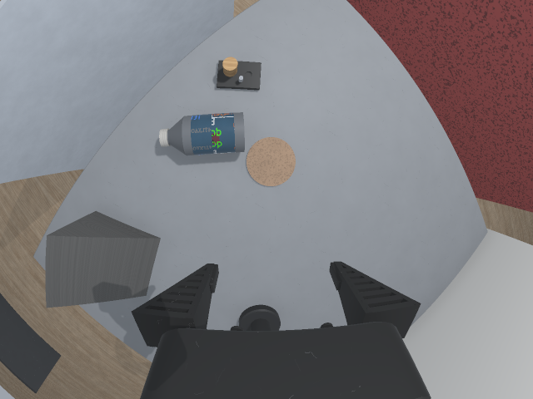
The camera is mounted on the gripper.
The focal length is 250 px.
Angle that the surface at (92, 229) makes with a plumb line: 0°
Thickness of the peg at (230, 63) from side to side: 2.5 cm
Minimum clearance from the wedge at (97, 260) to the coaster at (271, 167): 20.9 cm
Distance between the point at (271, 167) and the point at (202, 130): 14.5 cm
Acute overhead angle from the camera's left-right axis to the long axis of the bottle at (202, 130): 2°
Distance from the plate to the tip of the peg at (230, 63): 3.6 cm
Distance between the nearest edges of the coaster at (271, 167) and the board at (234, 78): 8.8 cm
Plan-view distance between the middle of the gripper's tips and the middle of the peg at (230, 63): 21.7 cm
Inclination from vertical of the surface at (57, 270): 42°
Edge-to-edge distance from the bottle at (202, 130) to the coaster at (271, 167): 1.4 cm
